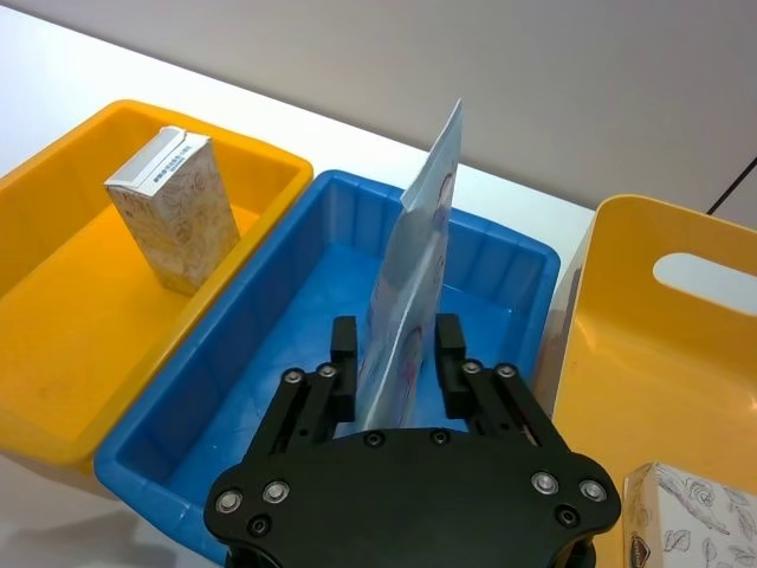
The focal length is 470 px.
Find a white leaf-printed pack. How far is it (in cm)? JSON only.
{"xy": [167, 192], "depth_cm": 26.5}
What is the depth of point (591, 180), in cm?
43.4
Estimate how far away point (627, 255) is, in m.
0.310
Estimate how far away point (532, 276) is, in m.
0.323
